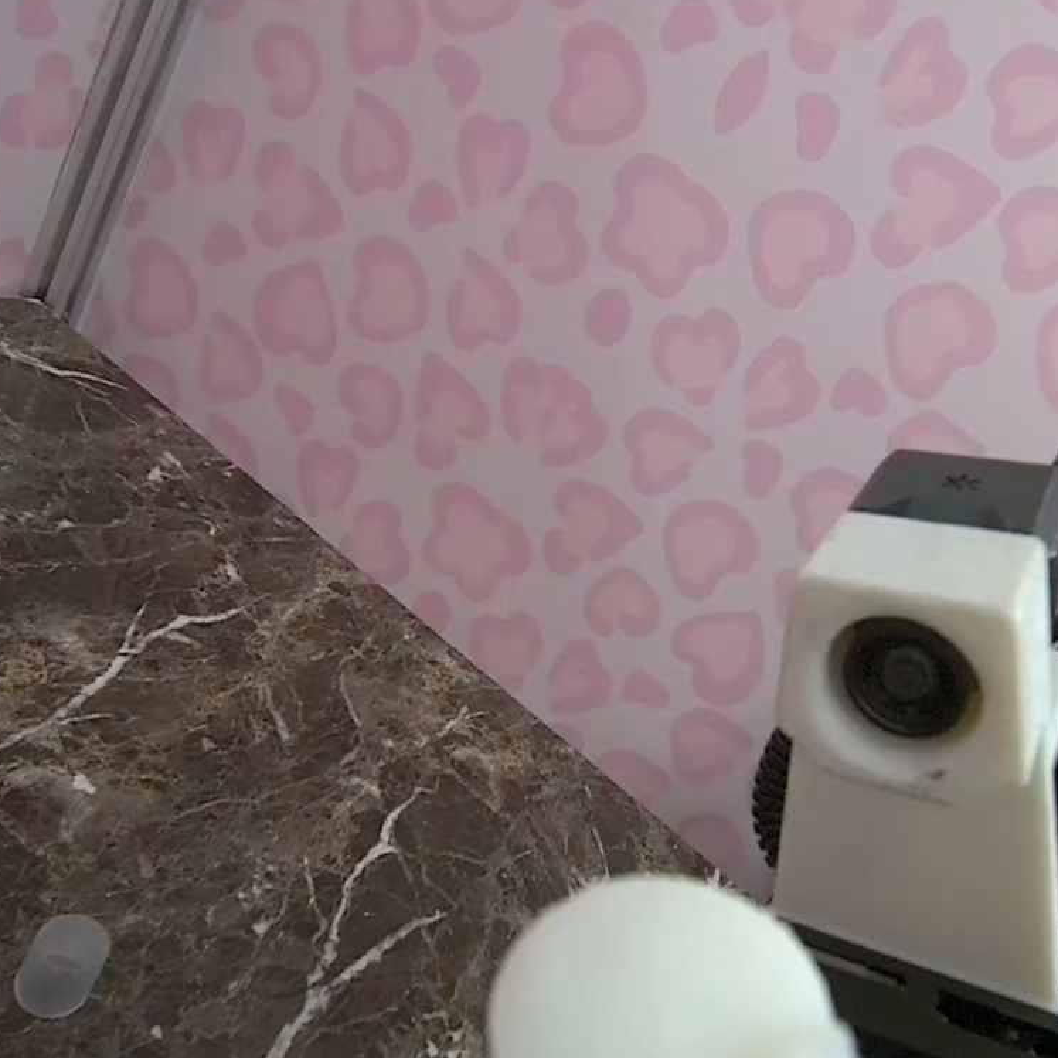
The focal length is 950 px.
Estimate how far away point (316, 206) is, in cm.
70.7
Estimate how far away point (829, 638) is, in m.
0.14
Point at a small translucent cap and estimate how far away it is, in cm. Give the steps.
Pixel: (63, 965)
Edges: (37, 1018), (85, 915)
Size in pixels = √((85 - 37)² + (1018 - 915)²) = 114 px
True size ≈ 4.0 cm
Depth = focal length × true size / size in pixels = 950 × 4.0 / 114 = 33.3 cm
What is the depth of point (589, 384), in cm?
69.7
